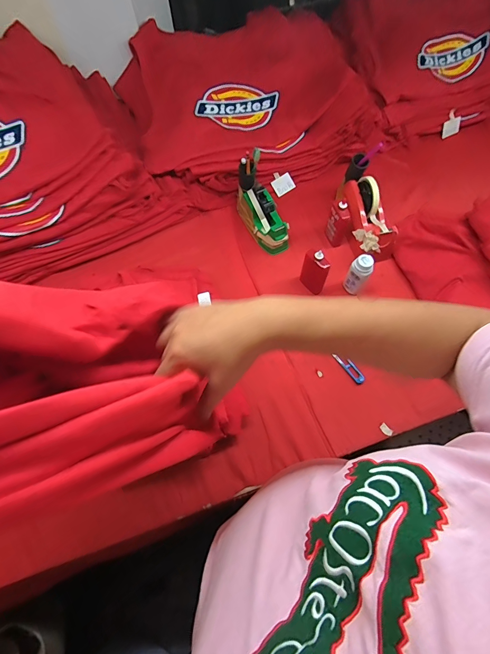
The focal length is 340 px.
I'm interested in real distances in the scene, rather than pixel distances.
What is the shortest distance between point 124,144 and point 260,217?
0.41 meters

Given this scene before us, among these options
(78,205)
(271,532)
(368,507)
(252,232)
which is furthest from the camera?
(252,232)

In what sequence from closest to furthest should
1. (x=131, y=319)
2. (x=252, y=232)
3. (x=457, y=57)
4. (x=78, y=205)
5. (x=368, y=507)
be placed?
(x=368, y=507) → (x=131, y=319) → (x=78, y=205) → (x=252, y=232) → (x=457, y=57)

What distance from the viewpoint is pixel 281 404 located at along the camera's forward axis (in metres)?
0.67

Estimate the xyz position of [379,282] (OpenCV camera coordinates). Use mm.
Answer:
(300, -98, 760)

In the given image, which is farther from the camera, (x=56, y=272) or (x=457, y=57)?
(x=457, y=57)

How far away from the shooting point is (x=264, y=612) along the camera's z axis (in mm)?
244

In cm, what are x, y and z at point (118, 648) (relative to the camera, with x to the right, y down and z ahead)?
(-32.0, 81.2, 86.3)

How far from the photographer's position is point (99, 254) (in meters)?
0.81

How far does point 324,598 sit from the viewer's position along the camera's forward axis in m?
0.23

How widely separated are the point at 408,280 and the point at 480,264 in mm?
140

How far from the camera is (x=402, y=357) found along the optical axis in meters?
0.34

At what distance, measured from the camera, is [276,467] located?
620mm

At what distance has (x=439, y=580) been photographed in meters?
0.19

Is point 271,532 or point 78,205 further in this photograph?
point 78,205

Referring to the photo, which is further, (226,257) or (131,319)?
(226,257)

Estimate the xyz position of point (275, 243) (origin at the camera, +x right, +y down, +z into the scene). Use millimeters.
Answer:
(71, -192, 791)

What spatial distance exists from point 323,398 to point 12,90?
89.9cm

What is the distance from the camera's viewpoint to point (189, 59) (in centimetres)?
87.9

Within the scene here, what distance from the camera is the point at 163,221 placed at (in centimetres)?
82.7

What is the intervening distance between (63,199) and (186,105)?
0.37 meters

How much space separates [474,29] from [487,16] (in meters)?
0.04

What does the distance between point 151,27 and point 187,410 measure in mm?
979
